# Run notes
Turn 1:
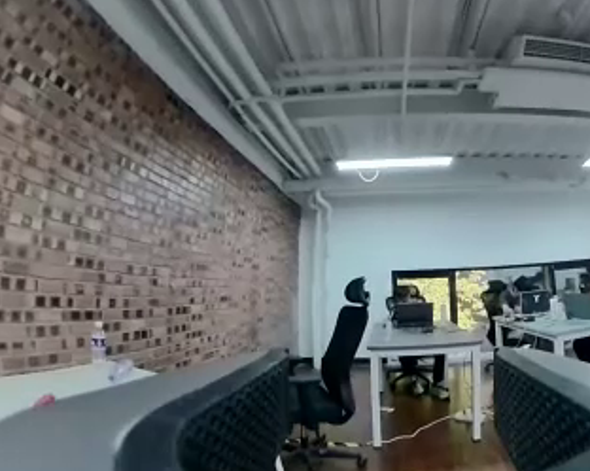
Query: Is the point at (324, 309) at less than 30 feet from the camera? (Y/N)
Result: Y
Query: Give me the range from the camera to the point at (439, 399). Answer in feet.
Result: 7.6
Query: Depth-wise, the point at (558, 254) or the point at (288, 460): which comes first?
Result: point at (288, 460)
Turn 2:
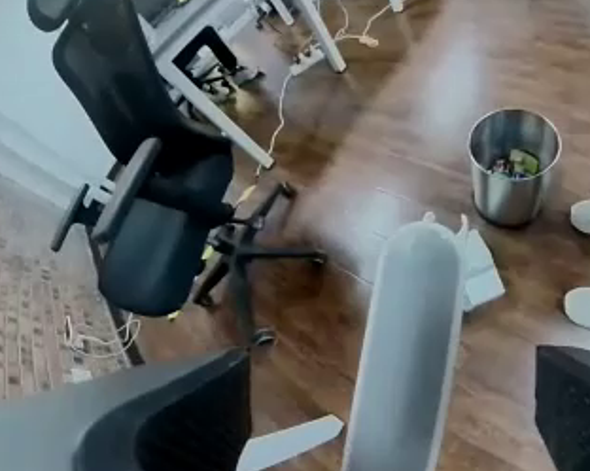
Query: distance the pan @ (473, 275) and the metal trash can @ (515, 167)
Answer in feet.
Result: 1.3
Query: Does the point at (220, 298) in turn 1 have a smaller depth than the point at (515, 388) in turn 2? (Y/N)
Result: N
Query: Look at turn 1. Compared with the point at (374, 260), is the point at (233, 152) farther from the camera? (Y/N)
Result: N
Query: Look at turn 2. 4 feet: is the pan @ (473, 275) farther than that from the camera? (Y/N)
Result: N
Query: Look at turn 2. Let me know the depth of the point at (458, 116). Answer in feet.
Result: 3.1
